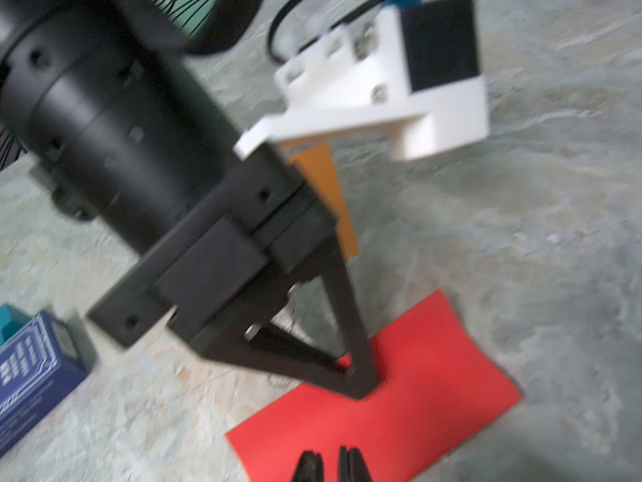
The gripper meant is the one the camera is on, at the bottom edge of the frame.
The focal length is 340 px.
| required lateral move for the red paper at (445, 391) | right |
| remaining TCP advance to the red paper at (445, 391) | 2.1 in |
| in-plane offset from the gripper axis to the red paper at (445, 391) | right by 2.1 in, down by 0.8 in |
